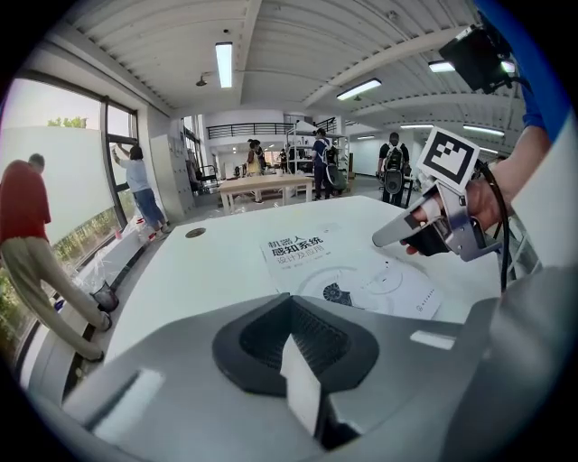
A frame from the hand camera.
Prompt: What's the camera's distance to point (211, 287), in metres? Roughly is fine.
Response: I'd estimate 0.18 metres.

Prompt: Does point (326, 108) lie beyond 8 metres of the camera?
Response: no

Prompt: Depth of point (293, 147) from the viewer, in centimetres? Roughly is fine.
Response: 351 centimetres from the camera.

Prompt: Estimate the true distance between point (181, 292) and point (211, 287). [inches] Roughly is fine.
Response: They're about 2 inches apart.

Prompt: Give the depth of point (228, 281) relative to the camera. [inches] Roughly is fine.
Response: That's 7 inches.

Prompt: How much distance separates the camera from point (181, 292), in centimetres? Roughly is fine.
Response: Looks like 16 centimetres.

